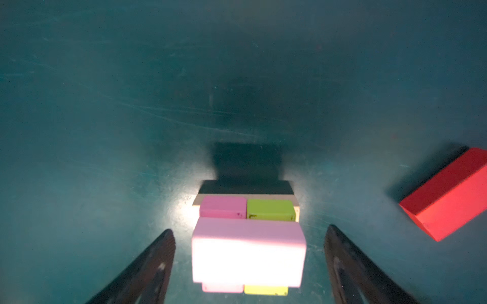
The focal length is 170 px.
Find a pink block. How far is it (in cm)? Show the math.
Pixel: (244, 252)
Endpoints: (191, 250), (305, 255)
Size in the image = √((305 − 191)² + (255 − 250)²) = 114 px
Real size ≈ 6.1 cm
Depth = focal length × real size / size in the image = 170 × 6.1 / 114 = 9.1 cm
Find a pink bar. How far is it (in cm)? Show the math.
Pixel: (208, 288)
Endpoints: (202, 287), (243, 289)
Size in the image = √((243 − 202)² + (289 − 287)²) = 41 px
Real size ≈ 2.4 cm
Depth = focal length × real size / size in the image = 170 × 2.4 / 41 = 10.0 cm
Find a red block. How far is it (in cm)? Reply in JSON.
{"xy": [438, 200], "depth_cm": 11.4}
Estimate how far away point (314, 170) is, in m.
0.126
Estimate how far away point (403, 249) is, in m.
0.142
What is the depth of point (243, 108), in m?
0.116
